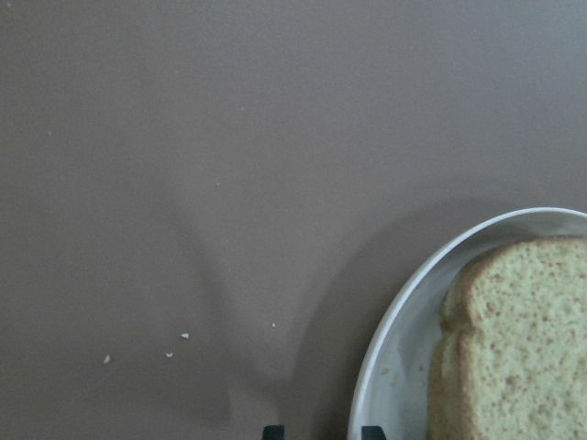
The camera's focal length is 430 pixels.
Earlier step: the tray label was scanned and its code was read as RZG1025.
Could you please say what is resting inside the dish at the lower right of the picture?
Slices of bread
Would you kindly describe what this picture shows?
A plain brownish-grey surface with a few small pale crumbs on it, and a pale round dish holding slices of bread, partly cut off at the lower right, with dark gripper tips just visible at the bottom edge.
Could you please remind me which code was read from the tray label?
RZG1025
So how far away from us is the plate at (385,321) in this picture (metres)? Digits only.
0.169
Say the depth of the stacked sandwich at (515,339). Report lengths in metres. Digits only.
0.161
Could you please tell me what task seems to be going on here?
The gripper seems to be handling food or clearing up at a table, though the exact task isn't clear.
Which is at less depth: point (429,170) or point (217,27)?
point (217,27)
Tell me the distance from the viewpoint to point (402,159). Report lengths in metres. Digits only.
0.201
